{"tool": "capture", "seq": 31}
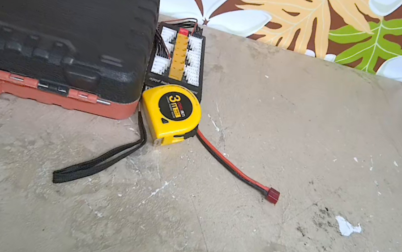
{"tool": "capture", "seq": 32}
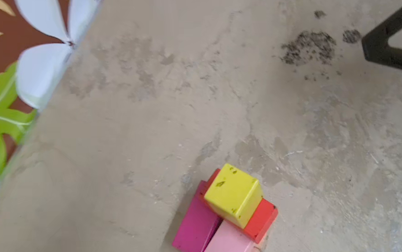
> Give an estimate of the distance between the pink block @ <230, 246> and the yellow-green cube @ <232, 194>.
0.051 m.
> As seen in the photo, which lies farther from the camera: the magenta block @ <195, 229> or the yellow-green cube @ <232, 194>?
The magenta block.
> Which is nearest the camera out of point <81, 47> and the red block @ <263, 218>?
The red block @ <263, 218>.
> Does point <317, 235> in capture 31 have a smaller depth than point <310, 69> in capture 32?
Yes.
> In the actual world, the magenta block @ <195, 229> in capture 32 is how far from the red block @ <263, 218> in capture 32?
0.061 m.
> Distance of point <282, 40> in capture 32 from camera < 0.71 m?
Yes.
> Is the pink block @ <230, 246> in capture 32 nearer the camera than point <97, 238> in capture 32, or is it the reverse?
The pink block @ <230, 246> in capture 32.
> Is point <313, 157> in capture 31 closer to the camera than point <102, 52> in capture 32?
Yes.
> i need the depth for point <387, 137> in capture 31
0.453 m.
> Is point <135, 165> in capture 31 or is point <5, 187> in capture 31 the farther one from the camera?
Point <135, 165> in capture 31.
